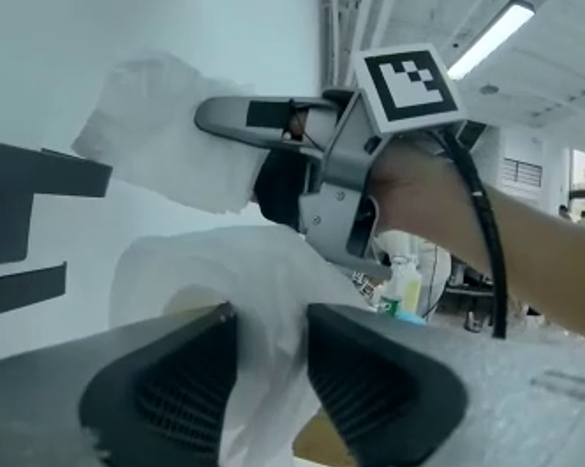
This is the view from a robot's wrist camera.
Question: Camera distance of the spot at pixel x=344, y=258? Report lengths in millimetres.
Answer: 174

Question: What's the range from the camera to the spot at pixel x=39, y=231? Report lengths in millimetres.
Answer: 183

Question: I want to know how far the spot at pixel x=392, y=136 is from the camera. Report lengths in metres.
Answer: 0.142

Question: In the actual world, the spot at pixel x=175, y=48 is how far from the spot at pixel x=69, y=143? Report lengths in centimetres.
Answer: 20.6

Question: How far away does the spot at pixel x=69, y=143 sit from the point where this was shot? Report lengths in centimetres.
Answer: 18.7

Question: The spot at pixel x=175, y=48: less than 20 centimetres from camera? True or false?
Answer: False.

